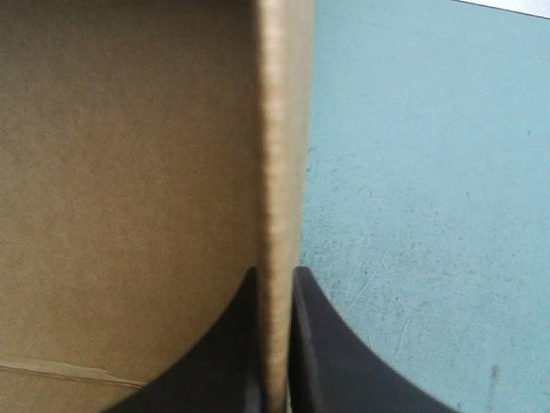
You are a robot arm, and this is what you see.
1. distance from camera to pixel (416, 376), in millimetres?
roughly 330 millimetres
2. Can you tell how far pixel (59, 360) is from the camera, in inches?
roughly 8.6 inches
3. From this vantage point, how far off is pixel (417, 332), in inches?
roughly 13.5 inches
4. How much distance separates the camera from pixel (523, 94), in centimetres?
roughly 41.7 centimetres
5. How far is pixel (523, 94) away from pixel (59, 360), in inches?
roughly 17.4 inches
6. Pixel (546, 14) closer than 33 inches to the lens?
yes
